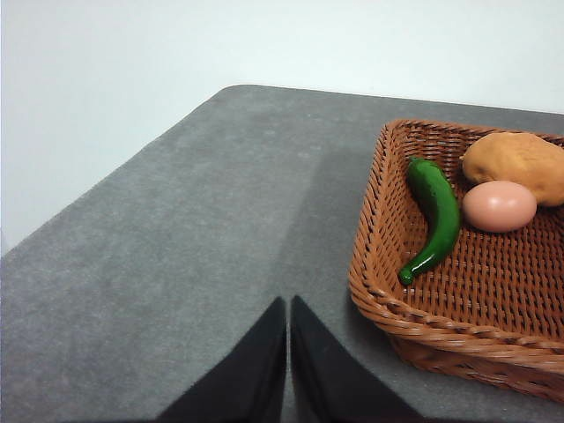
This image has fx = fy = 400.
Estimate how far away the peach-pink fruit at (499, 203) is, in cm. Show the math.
Actual span ~ 4.4 cm
Opposite edges: (499, 181), (499, 232)
Apparent span = 232 - 181 = 51 px
Depth = focal length * actual span / apparent span = 400 * 4.4 / 51 = 34.5 cm
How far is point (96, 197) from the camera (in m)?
0.388
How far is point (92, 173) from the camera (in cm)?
86.3
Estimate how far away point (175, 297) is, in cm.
28.1
